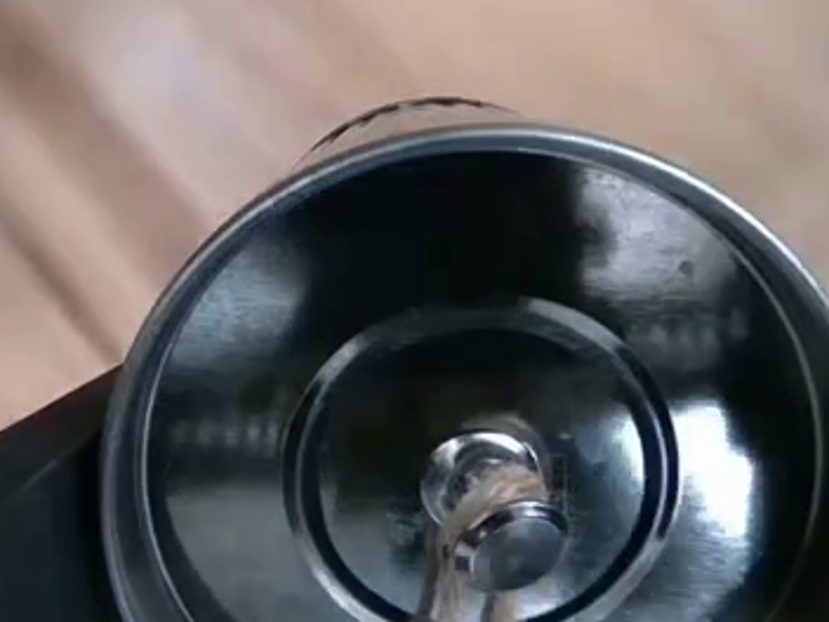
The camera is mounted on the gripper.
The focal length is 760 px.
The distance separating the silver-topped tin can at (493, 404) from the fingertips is 1.0 inches.
